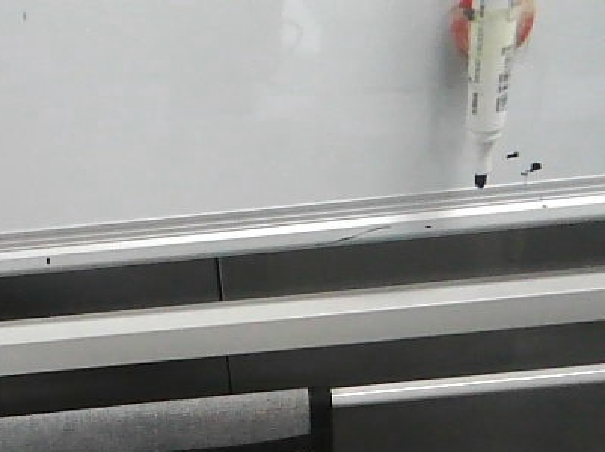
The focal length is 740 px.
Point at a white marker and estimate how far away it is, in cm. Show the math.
Location: (492, 29)
Edge pixels: (468, 90), (507, 95)
Apparent size = sqrt((507 - 468)**2 + (95 - 90)**2) = 39 px
True size ~ 1.4 cm
Depth = focal length * true size / apparent size = 740 * 1.4 / 39 = 26.6 cm
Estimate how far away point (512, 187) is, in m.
0.320
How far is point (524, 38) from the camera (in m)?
0.283
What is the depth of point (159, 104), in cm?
28.6
